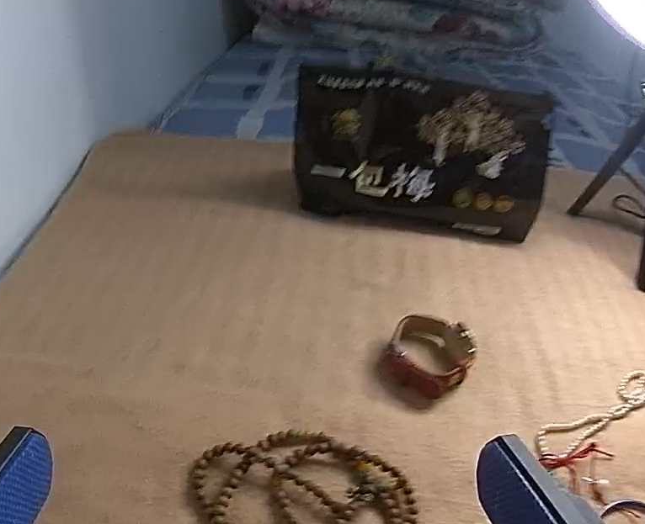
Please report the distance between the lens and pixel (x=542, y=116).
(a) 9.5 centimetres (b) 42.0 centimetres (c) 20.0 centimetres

(b)

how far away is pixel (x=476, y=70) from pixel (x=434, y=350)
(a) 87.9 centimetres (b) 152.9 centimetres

(a)

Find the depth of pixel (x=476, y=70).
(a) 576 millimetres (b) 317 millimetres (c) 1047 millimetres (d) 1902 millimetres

(c)

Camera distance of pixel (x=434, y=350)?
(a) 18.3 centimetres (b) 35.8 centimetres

(b)

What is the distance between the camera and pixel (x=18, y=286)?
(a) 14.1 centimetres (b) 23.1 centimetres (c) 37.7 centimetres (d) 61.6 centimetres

(c)

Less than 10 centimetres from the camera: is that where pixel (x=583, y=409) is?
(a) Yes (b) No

(b)

